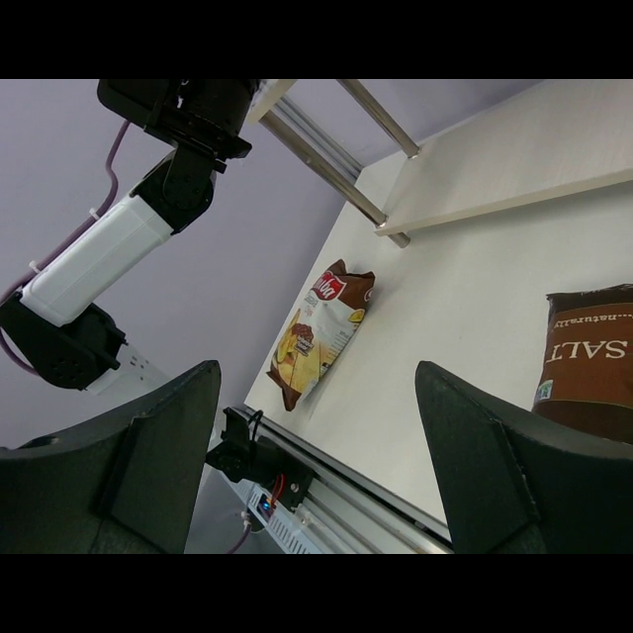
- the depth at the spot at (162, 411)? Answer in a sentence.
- The estimated depth of the spot at (162, 411) from the camera is 97 millimetres.
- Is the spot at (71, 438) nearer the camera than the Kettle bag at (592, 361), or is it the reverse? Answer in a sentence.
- When the spot at (71, 438) and the Kettle bag at (592, 361) are compared by distance to the camera, the closer is the spot at (71, 438).
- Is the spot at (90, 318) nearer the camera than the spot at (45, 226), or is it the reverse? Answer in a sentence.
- The spot at (90, 318) and the spot at (45, 226) differ in depth, and the closer of them is the spot at (90, 318).
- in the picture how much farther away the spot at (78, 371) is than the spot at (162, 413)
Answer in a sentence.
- The extra depth of the spot at (78, 371) over the spot at (162, 413) is 345 millimetres.
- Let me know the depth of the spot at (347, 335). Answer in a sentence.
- The distance from the camera to the spot at (347, 335) is 695 millimetres.
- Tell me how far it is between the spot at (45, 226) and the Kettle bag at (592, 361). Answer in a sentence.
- The spot at (45, 226) and the Kettle bag at (592, 361) are 890 millimetres apart.
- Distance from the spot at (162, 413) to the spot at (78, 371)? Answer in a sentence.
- The estimated distance from the spot at (162, 413) to the spot at (78, 371) is 421 millimetres.
